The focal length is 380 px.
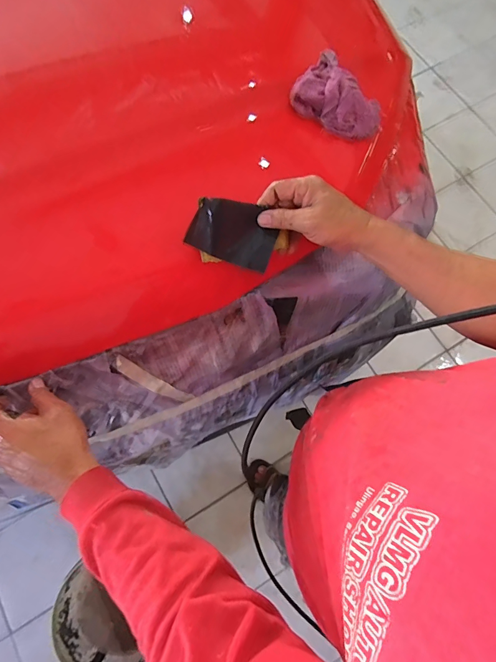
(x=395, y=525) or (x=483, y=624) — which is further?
(x=395, y=525)

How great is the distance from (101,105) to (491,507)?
609 millimetres

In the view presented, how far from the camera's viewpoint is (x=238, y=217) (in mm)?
461

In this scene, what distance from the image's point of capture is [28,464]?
0.384 meters

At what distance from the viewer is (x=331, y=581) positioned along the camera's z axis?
0.988 feet

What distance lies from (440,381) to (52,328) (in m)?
0.469

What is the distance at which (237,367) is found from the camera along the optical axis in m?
0.564

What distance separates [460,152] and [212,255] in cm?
180.9

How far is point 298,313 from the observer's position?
1.860ft

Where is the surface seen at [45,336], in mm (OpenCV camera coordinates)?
(-269, 7, 504)

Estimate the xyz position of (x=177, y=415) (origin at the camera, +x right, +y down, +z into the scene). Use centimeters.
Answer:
(-10.5, 12.7, 57.2)

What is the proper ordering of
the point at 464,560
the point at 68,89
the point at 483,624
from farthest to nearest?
the point at 68,89, the point at 464,560, the point at 483,624

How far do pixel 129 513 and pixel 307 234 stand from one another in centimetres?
35.6

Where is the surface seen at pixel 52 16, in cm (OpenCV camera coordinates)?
(-104.1, -167.6, 202.9)

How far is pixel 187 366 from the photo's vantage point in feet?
1.750

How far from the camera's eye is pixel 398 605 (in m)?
0.198

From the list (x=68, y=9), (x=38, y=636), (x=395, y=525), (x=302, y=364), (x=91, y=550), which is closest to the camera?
(x=395, y=525)

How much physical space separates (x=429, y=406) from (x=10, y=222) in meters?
0.523

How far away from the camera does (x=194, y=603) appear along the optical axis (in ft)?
1.024

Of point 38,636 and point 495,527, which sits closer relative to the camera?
point 495,527

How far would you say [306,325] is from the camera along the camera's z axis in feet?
1.951

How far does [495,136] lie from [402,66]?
1.450 m

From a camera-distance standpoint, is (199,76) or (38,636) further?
(38,636)
